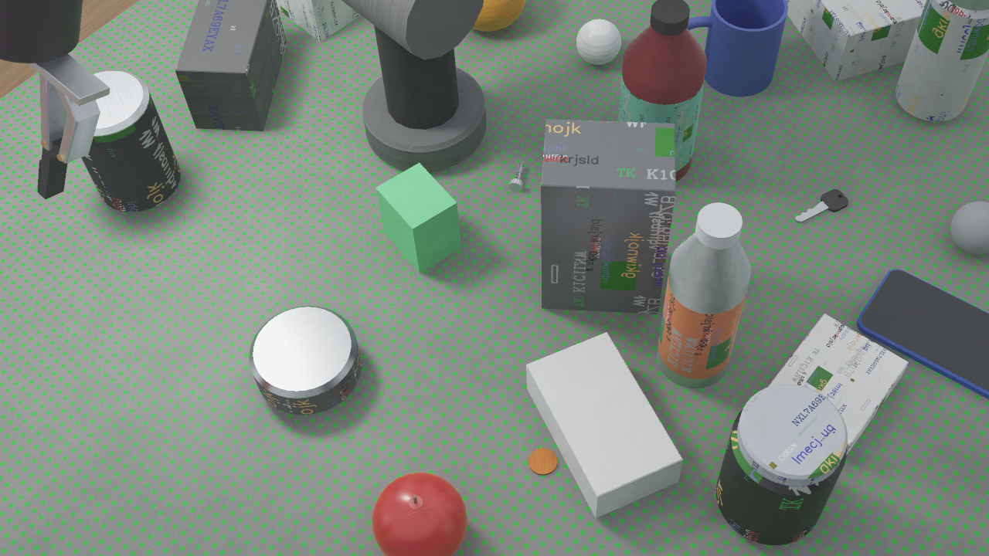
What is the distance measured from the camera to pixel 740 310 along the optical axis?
846mm

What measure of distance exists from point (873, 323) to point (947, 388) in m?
0.07

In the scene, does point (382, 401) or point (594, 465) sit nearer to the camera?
point (594, 465)

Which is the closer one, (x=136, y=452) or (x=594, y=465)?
(x=594, y=465)

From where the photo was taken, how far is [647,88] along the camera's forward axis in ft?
3.08

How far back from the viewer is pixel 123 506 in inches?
34.47

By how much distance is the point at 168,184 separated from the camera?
1032mm

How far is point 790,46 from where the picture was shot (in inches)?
44.33

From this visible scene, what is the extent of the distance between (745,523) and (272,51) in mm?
619

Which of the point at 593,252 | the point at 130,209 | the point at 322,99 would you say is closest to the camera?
the point at 593,252

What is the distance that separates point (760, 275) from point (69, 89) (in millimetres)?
568

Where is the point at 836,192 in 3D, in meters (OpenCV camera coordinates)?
(0.300, -0.075, 1.017)

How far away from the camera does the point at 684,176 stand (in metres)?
1.04

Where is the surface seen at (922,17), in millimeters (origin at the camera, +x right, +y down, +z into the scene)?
(369, -225, 1001)

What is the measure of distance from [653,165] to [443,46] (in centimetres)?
21.8

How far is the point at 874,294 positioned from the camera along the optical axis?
950 mm

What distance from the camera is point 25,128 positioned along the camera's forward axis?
3.616 ft
